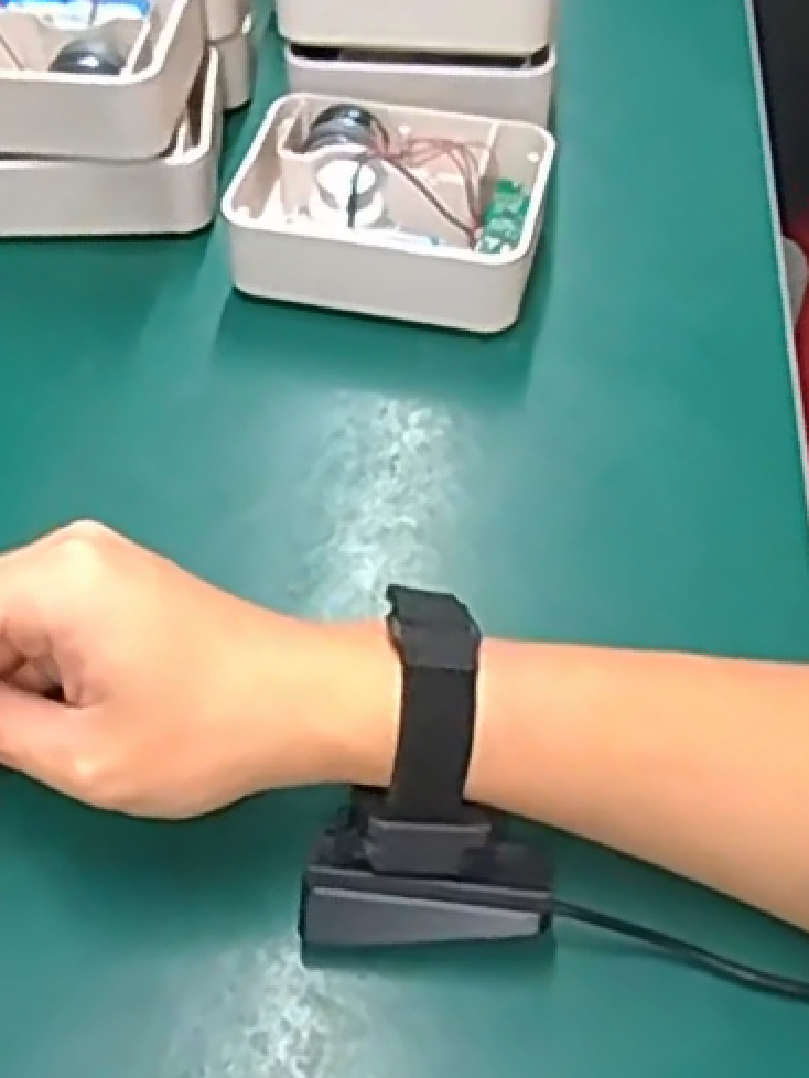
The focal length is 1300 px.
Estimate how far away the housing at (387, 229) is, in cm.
57.3
